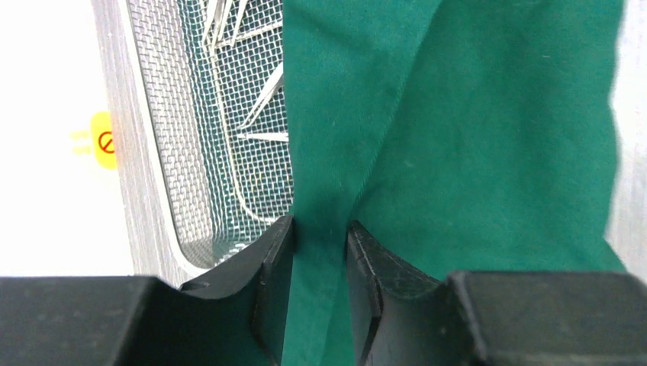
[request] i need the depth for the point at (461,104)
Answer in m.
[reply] 0.171 m
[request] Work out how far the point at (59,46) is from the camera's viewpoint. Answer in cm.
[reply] 32.9 cm
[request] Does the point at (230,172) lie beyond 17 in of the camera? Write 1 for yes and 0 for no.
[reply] 0
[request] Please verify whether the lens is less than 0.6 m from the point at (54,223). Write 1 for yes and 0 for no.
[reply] 1
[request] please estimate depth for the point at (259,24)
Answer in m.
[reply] 0.263 m
